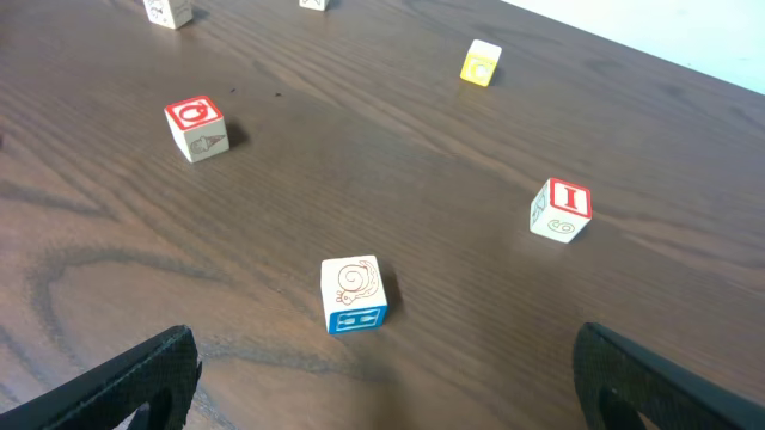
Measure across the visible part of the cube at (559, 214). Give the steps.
True size ≈ 4.1 cm
Edges: (553, 239), (569, 183)
Size in pixels = √((569 - 553)² + (239 - 183)²) = 58 px
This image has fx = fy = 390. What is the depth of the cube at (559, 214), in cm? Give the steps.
Distance = focal length · true size / size in pixels = 390 · 4.1 / 58 = 27.6 cm
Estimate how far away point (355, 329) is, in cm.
21.4
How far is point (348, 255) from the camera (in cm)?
24.7
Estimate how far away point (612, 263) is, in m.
0.275
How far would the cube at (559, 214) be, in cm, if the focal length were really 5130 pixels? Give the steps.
Distance = focal length · true size / size in pixels = 5130 · 4.1 / 58 = 362.6 cm
